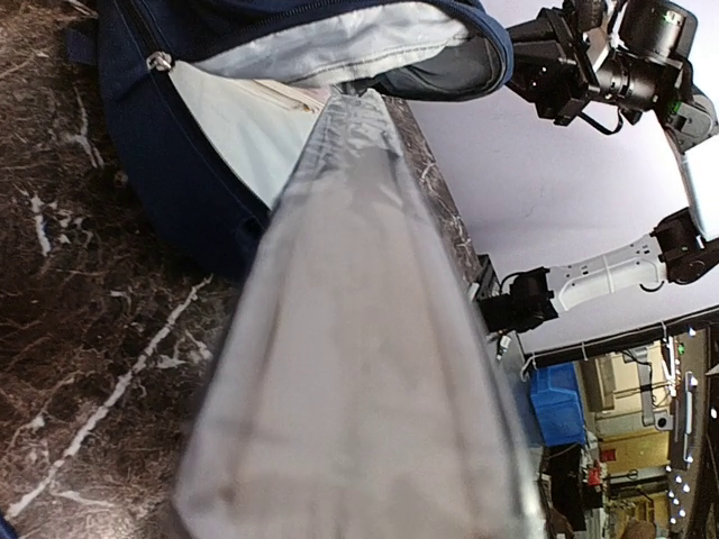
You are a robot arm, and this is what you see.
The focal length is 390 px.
### I need to know which of the point at (x=111, y=192) and the point at (x=508, y=220) is farther from the camera. Return JSON.
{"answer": "point at (x=508, y=220)"}

### From where this photo was taken, how far away is the point at (x=663, y=112) in cm? No need to be exact. Return JSON.
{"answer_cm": 27}

### Can you tell how far the point at (x=132, y=155) is from the camera in cm? No need to be exact. Return JSON.
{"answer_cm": 20}

### What's the z-distance of the point at (x=187, y=341) from the camera in cm? No need to be exact. Return JSON.
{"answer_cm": 24}

### Who's farther from the camera here, the point at (x=42, y=376) or the point at (x=627, y=115)? Return JSON.
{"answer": "point at (x=627, y=115)"}

